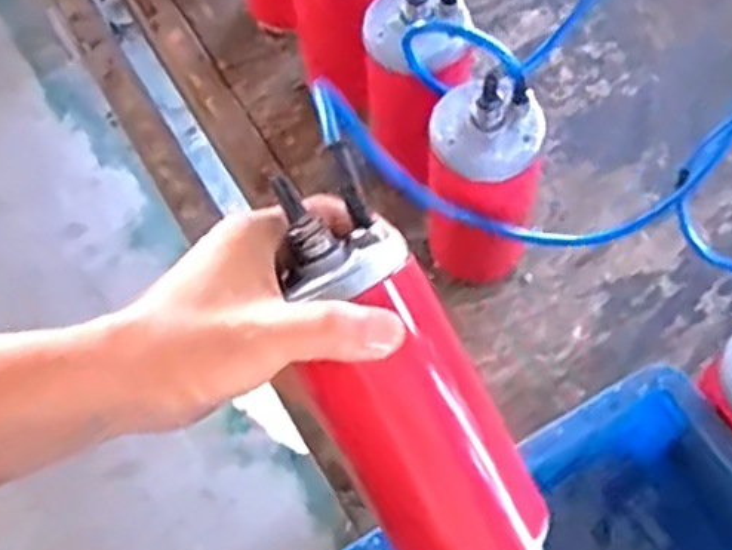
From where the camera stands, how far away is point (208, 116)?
31.57 inches

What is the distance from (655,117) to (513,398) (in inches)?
11.19

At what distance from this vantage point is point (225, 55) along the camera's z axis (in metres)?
0.835

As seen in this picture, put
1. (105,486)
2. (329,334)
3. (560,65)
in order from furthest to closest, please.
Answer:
(105,486) > (560,65) > (329,334)

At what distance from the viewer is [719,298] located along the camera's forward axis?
0.702 metres

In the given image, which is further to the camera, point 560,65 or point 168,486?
point 168,486

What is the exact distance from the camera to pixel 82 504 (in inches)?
53.78

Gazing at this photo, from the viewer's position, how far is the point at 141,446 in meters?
1.417

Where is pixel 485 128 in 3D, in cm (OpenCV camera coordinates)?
(7.7, -9.4, 58.2)

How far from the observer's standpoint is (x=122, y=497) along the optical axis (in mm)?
1390

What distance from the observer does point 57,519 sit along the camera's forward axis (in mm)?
1347

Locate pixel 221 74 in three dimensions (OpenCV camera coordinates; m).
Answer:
(-0.131, -0.182, 0.832)

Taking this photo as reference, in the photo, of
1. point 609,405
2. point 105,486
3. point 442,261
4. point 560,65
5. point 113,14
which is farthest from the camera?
point 113,14

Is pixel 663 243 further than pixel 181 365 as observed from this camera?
Yes

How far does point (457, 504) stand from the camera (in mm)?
461

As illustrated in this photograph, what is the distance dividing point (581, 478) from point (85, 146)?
1428mm

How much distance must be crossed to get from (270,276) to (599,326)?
14.75 inches

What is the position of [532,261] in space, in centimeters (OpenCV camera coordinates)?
(13.5, -1.1, 73.1)

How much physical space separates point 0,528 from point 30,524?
40 mm

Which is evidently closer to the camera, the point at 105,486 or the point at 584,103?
the point at 584,103

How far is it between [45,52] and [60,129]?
0.158 m

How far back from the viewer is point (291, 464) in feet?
4.870

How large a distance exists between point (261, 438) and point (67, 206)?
653 millimetres
